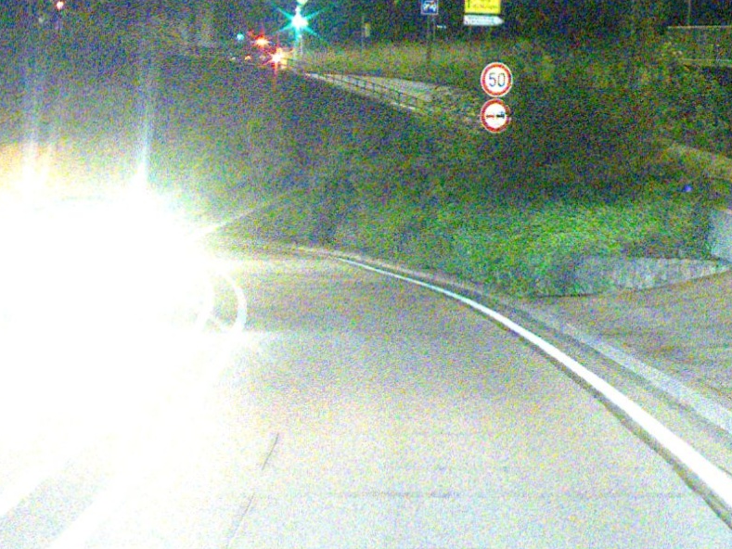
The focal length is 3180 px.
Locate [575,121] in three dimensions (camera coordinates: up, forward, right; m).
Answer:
(2.27, 47.13, 3.11)

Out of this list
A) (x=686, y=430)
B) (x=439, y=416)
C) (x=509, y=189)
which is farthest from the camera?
(x=509, y=189)

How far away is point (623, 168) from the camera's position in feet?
148

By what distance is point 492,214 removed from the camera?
2185 inches

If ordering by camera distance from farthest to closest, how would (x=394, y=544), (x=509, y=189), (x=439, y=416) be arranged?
(x=509, y=189)
(x=439, y=416)
(x=394, y=544)

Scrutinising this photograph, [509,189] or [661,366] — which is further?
[509,189]

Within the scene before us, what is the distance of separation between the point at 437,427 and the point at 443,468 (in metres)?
3.10

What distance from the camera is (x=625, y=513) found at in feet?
49.8

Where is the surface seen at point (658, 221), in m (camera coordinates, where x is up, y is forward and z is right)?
(0.70, 42.21, 3.88)

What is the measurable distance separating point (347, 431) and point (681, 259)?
830 inches

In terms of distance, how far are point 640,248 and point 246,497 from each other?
2597 cm

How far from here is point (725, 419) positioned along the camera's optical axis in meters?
21.0

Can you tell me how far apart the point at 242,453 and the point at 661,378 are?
8.12 meters

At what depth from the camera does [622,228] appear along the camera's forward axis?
4212cm

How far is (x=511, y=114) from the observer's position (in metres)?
55.7

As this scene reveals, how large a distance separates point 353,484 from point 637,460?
2.36 metres

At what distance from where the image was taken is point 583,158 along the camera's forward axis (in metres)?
46.9

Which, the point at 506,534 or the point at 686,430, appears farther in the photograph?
the point at 686,430

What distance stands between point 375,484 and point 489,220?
40284mm

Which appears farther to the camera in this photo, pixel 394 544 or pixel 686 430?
pixel 686 430

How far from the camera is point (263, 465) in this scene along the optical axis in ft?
58.1

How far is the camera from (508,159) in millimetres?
58592

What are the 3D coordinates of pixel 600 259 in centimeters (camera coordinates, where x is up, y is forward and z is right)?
(21, 4211, 312)
